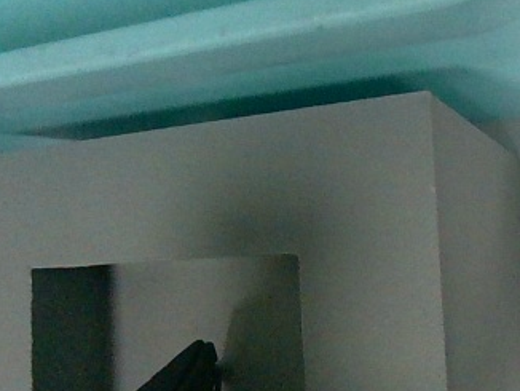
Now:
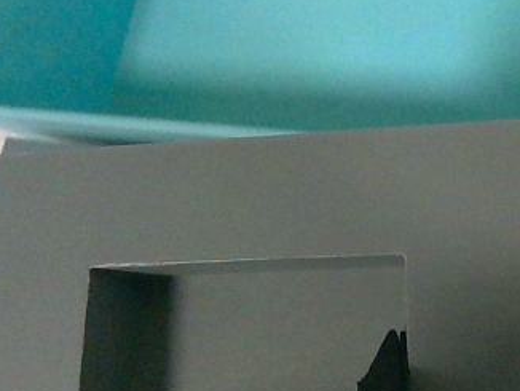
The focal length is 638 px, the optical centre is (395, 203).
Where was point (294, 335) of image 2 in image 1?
moved
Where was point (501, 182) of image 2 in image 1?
moved
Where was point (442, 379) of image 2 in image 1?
moved
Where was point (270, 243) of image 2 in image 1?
moved
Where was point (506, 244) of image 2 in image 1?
moved
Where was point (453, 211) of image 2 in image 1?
moved
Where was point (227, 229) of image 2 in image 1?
moved
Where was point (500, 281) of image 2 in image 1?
moved
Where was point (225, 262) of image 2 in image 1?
moved
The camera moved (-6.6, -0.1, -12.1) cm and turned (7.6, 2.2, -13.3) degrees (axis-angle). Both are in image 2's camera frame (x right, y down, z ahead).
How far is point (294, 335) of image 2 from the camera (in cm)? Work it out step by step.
Match in image 1: it moved, so can't triangulate
Estimated depth ≈ 10.6 cm
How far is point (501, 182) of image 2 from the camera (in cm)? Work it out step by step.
Match in image 1: it moved, so can't triangulate
Estimated depth ≈ 9.4 cm
